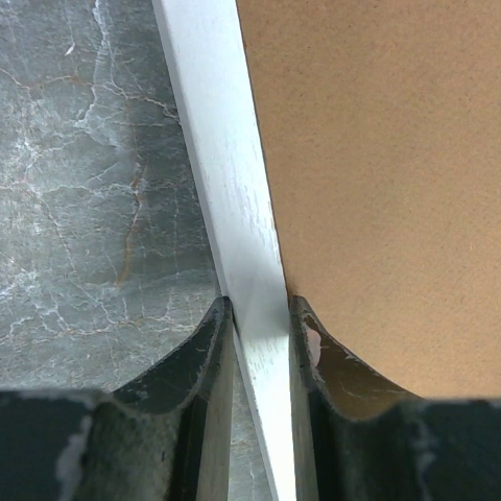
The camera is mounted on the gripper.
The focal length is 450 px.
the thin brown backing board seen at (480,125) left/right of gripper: Right.
